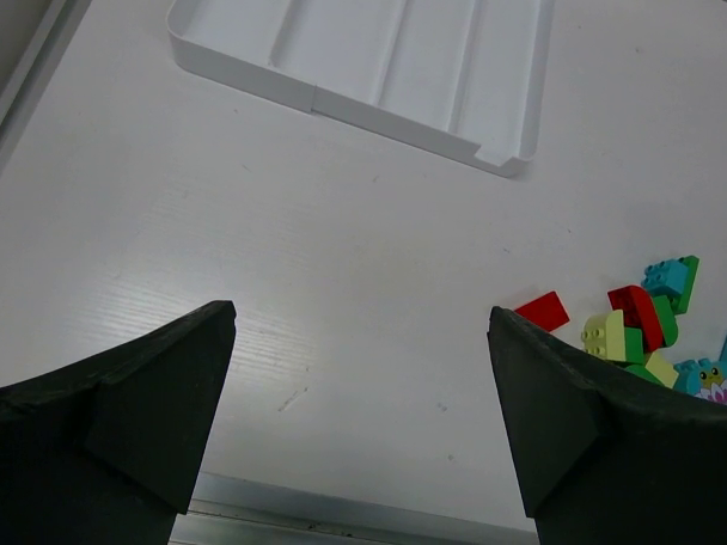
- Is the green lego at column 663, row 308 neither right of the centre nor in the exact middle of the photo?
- no
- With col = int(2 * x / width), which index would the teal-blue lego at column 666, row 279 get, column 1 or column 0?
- column 1
